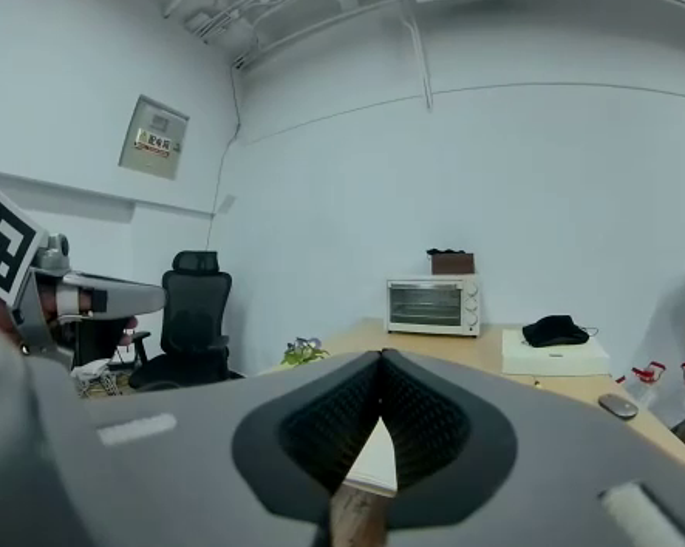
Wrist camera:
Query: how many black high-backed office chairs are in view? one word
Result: one
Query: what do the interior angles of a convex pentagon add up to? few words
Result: 540 degrees
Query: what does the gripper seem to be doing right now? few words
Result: holding a wooden-handled tool
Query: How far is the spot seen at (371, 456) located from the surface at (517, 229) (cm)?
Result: ~113.6 centimetres.
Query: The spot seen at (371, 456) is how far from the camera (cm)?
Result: ~37.2 centimetres.
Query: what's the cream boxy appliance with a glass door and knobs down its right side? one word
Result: oven
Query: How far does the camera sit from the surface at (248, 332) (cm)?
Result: ~190.6 centimetres.
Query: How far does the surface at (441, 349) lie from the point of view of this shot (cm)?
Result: ~82.0 centimetres.
